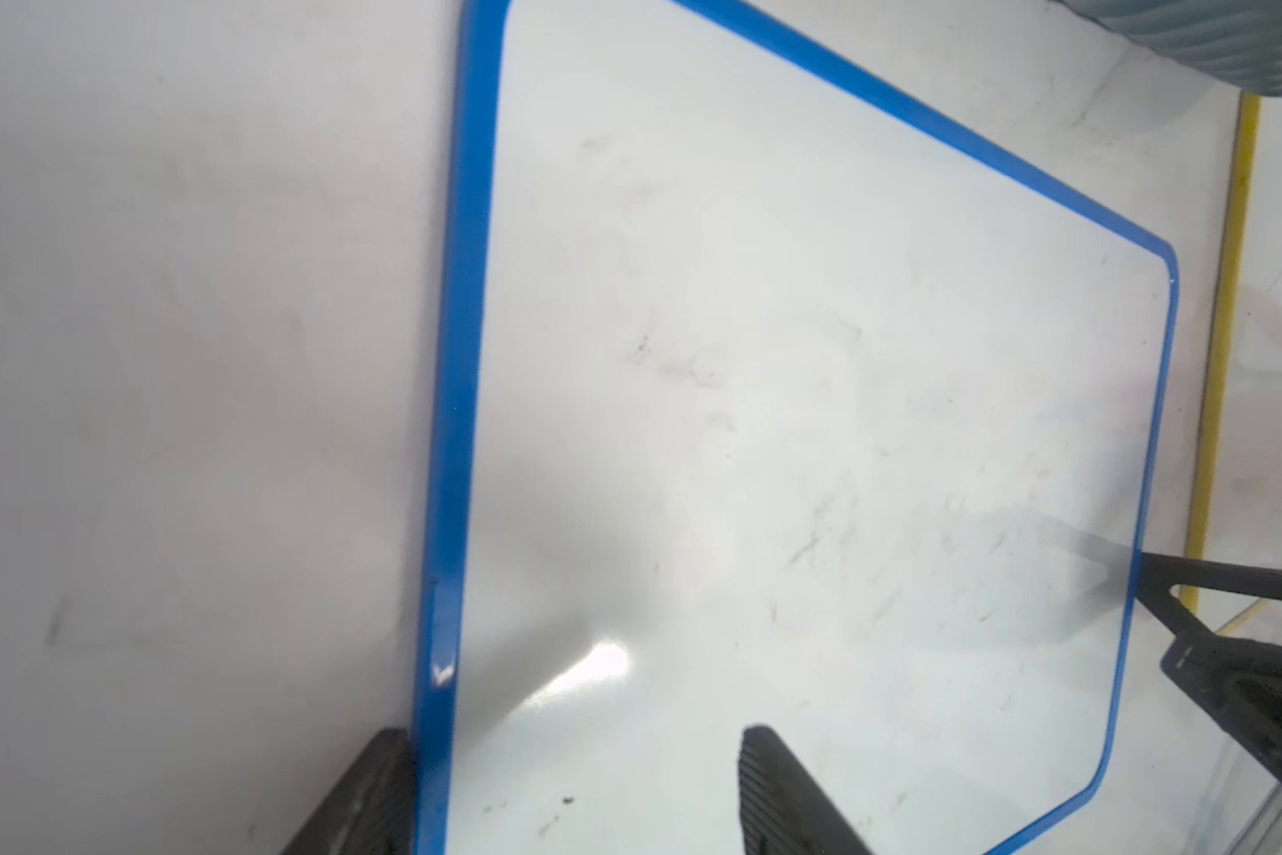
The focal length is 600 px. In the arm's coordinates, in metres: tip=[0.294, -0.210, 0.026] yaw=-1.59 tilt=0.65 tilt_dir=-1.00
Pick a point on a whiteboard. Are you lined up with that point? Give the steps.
Whiteboard: pixel (806, 344)
Where the gripper would land if lowered vertically: (539, 714)
Error right in the picture ≈ 0.066 m
Error up in the picture ≈ 0.062 m
Picture right, in the arm's axes = (cos(yaw), sin(yaw)) = (cos(-1.59), sin(-1.59)) = (-0.019, -1.000)
Picture up, in the arm's axes = (-sin(yaw), cos(yaw)) = (1.000, -0.019)
Move = error right * picture right + error up * picture up = 0.066 * (-0.019, -1.000) + 0.062 * (1.000, -0.019) = (0.061, -0.067) m
Target = tip + move = (0.294, -0.210) + (0.061, -0.067) = (0.355, -0.277) m
Length of the move = sqrt(0.061^2 + (-0.067)^2) = 0.091 m
Lined up (within 0.02 m)? 0.091 >= 0.02, so no
